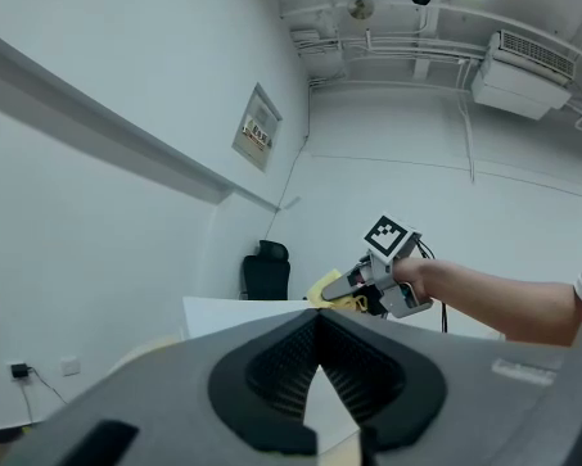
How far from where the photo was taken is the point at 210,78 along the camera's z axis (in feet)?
2.806

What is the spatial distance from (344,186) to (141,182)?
5.179ft

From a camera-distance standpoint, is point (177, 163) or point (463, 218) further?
point (463, 218)

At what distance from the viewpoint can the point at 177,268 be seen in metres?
1.141

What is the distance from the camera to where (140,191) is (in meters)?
0.858

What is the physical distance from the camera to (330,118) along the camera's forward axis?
190.4cm

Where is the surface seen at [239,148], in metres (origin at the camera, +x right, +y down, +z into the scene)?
(-0.358, -0.570, 1.242)

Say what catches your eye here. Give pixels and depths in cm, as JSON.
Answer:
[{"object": "white table", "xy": [237, 313], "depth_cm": 39.7}]

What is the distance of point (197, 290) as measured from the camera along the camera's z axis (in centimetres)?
129.8

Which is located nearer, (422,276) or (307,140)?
(422,276)

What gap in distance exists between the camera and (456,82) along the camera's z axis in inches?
50.92

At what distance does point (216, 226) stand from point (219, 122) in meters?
0.685

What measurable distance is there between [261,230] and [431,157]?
174.4 centimetres

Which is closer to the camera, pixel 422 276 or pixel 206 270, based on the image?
pixel 422 276

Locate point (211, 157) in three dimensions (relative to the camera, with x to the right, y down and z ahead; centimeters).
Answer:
(-45.8, -42.2, 102.9)

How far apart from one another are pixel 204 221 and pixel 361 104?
1.959 metres

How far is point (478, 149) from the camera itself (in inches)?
51.52

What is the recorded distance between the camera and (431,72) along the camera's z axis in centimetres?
144.9
